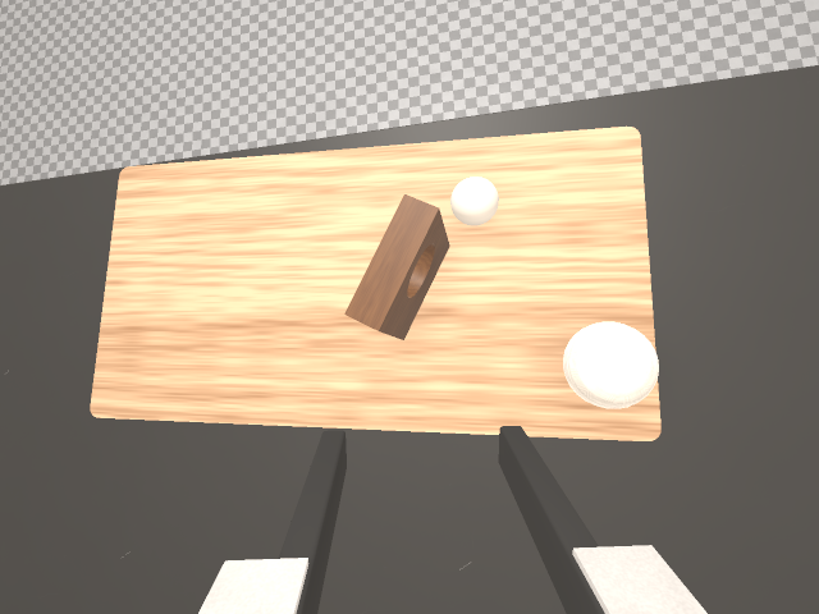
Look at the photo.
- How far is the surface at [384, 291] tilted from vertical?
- about 90°
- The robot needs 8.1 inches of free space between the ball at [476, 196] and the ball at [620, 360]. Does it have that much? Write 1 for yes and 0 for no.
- 0
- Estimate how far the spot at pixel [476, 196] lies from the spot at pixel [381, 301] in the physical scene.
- about 5.1 inches
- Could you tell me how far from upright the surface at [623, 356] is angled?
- about 80°
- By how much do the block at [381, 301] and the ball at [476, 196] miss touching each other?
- about 0.8 inches
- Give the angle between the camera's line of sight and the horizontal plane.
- about 77°
